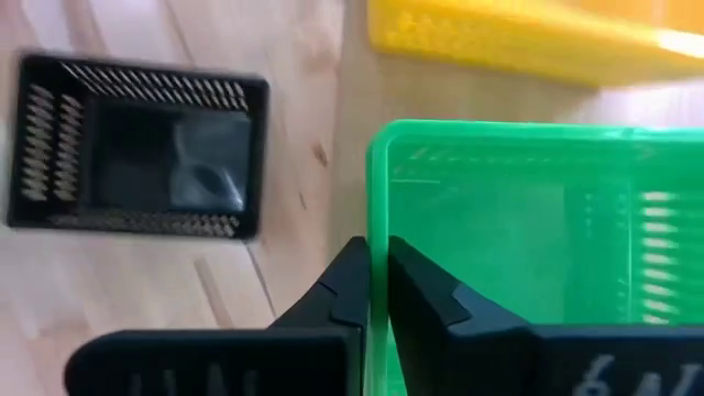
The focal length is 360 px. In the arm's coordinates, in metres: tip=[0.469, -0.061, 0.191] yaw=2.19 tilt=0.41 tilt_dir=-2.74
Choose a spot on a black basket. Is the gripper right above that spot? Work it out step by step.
Black basket: pixel (138, 161)
Spot straight below the gripper: (341, 230)
Gap right in the image ≈ -0.161 m
Gap up in the image ≈ 0.056 m
Image right, in the arm's axes = (cos(yaw), sin(yaw)) = (cos(2.19), sin(2.19)) = (-0.580, 0.814)
Image up, in the arm's axes = (-sin(yaw), cos(yaw)) = (-0.814, -0.580)
Move = gap right × image right + gap up × image up = -0.161 × (-0.580, 0.814) + 0.056 × (-0.814, -0.580) = (0.048, -0.164) m
New position = tip + move = (0.469, -0.061) + (0.048, -0.164) = (0.517, -0.225) m
Distance to move = √(0.048² + (-0.164)²) = 0.171 m
Lined up (within 0.02 m)? 0.171 ≥ 0.02, so no
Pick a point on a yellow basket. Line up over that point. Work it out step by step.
Yellow basket: pixel (502, 45)
Spot straight below the gripper: (341, 230)
Gap right in the image ≈ 0.116 m
Gap up in the image ≈ 0.138 m
Image right, in the arm's axes = (cos(yaw), sin(yaw)) = (cos(2.19), sin(2.19)) = (-0.580, 0.814)
Image up, in the arm's axes = (-sin(yaw), cos(yaw)) = (-0.814, -0.580)
Move = gap right × image right + gap up × image up = 0.116 × (-0.580, 0.814) + 0.138 × (-0.814, -0.580) = (-0.180, 0.014) m
New position = tip + move = (0.469, -0.061) + (-0.180, 0.014) = (0.289, -0.047) m
Distance to move = √((-0.180)² + 0.014²) = 0.181 m
Lined up to begin with (within 0.02 m)? 0.181 ≥ 0.02, so no
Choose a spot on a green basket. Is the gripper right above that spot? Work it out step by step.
Green basket: pixel (551, 209)
Spot straight below the gripper: (341, 230)
Gap right in the image ≈ 0.109 m
Gap up in the image ≈ 0.017 m
Image right, in the arm's axes = (cos(yaw), sin(yaw)) = (cos(2.19), sin(2.19)) = (-0.580, 0.814)
Image up, in the arm's axes = (-sin(yaw), cos(yaw)) = (-0.814, -0.580)
Move = gap right × image right + gap up × image up = 0.109 × (-0.580, 0.814) + 0.017 × (-0.814, -0.580) = (-0.077, 0.079) m
New position = tip + move = (0.469, -0.061) + (-0.077, 0.079) = (0.392, 0.018) m
Distance to move = √((-0.077)² + 0.079²) = 0.110 m
Lined up (within 0.02 m)? 0.110 ≥ 0.02, so no
